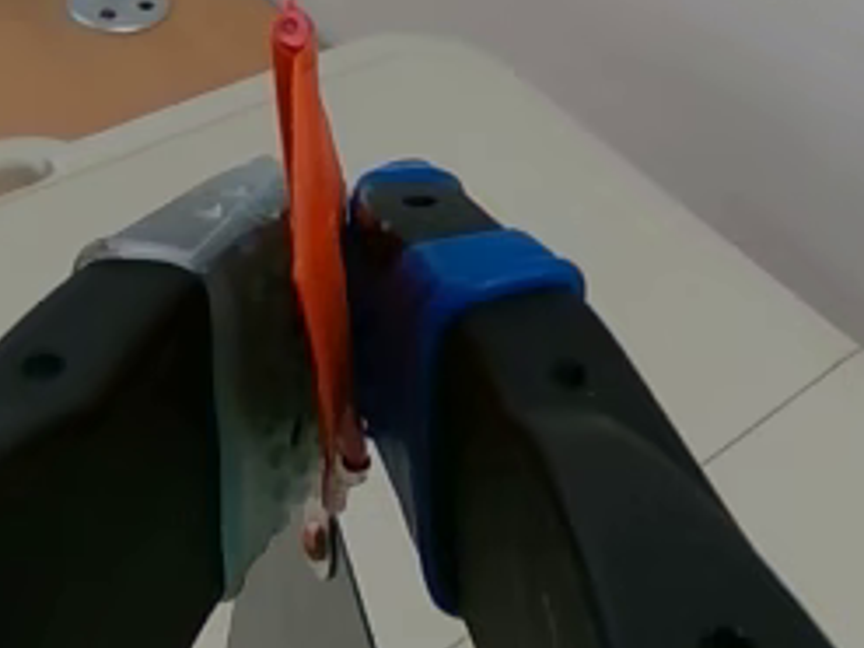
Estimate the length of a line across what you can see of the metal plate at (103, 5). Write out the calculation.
Actual span ≈ 7.4 cm
Opposite edges: (68, 3), (169, 3)
Span in the image = 169 − 68 = 101 px
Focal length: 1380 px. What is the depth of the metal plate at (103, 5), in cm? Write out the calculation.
Distance from the camera = focal length × actual span / span in the image = 1380 × 7.4 / 101 = 101.1 cm
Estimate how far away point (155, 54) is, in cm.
98.5
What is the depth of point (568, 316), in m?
0.10
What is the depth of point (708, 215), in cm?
80.4
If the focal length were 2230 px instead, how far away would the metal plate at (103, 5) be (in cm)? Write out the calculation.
Distance from the camera = focal length × actual span / span in the image = 2230 × 7.4 / 101 = 163.4 cm
